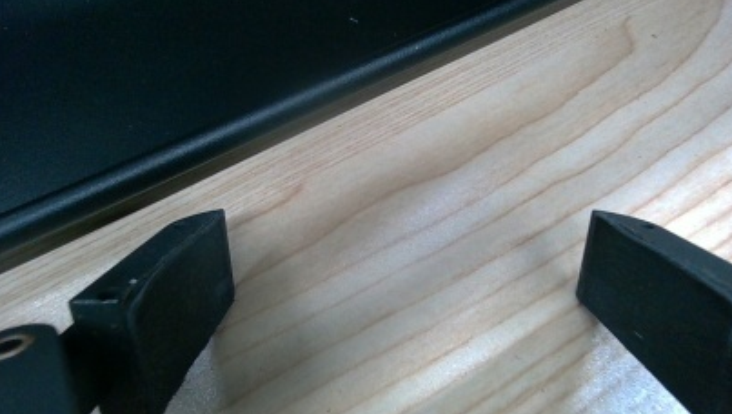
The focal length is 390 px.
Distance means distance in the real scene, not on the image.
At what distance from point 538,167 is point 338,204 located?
62 millimetres

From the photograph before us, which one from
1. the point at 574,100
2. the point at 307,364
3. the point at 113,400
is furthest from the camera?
the point at 574,100

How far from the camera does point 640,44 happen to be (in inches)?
5.73

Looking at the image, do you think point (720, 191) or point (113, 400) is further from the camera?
point (720, 191)

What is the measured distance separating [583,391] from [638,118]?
0.091 m

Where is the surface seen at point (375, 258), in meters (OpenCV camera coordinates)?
(0.002, 0.014, 0.106)

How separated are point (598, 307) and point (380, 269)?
50 millimetres

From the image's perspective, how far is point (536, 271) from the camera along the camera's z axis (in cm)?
10.5

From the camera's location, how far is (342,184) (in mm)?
116

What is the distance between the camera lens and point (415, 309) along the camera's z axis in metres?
0.100

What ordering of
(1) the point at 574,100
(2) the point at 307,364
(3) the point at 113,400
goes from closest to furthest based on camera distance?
(3) the point at 113,400 < (2) the point at 307,364 < (1) the point at 574,100

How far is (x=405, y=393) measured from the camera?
0.091m

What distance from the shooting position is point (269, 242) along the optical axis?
0.107 m

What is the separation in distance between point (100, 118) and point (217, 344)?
0.084 m

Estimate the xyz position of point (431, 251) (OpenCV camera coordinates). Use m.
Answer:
(0.018, 0.012, 0.107)

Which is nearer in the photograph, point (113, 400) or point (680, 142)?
point (113, 400)

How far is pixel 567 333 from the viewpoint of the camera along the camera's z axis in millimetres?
98

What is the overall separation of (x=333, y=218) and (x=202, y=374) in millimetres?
50

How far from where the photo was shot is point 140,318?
0.060 metres

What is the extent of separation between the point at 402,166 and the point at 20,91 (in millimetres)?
125

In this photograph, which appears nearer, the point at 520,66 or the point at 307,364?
the point at 307,364

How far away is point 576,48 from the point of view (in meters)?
0.144

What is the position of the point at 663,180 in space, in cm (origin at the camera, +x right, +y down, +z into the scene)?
(9.0, -0.8, 11.9)
